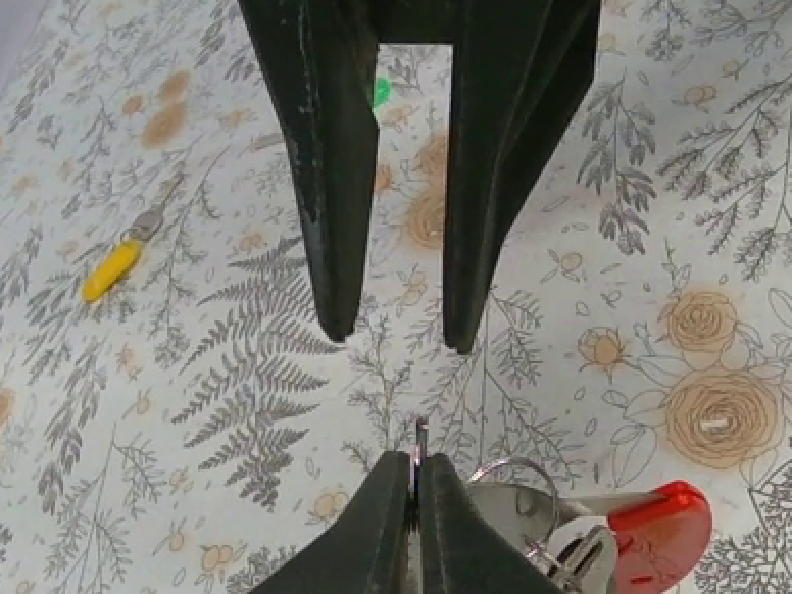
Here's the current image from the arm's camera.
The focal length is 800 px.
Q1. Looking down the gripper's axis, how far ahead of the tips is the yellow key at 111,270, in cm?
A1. 27.4 cm

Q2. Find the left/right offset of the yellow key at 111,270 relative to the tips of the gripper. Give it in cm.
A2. left by 19.1 cm

